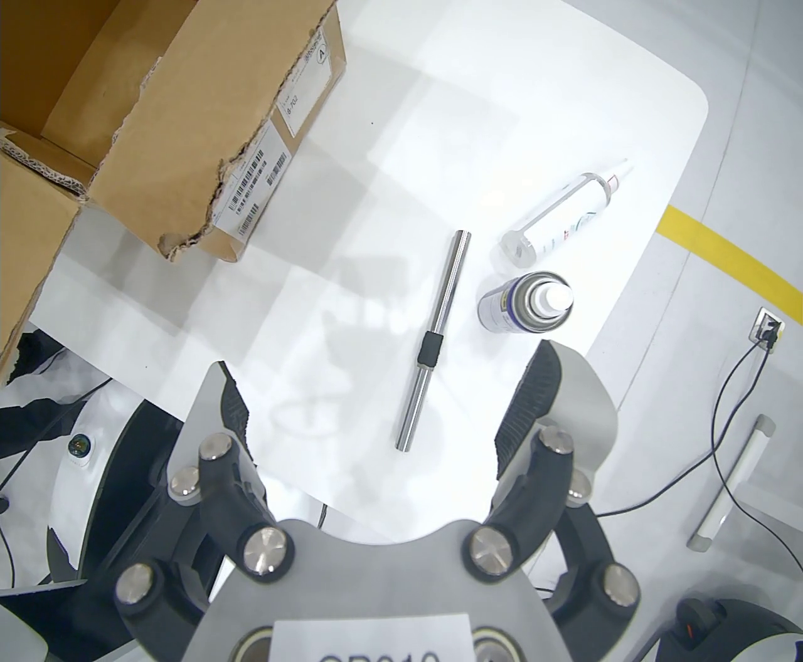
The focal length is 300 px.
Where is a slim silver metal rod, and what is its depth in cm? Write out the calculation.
Position in the image: (442, 312)
Edge pixels: (401, 450), (464, 230)
Apparent size = √((464 - 401)² + (450 - 230)²) = 229 px
Physical size ≈ 23.1 cm
Distance = focal length × physical size / apparent size = 300 × 23.1 / 229 = 30.3 cm
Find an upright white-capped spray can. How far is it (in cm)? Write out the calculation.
Position in the image: (526, 304)
Edge pixels: (522, 275), (529, 332)
Apparent size = √((529 - 522)² + (332 - 275)²) = 57 px
Physical size ≈ 4.2 cm
Distance = focal length × physical size / apparent size = 300 × 4.2 / 57 = 22.1 cm
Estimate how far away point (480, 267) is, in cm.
30.8
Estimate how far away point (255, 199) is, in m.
0.284
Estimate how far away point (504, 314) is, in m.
0.240
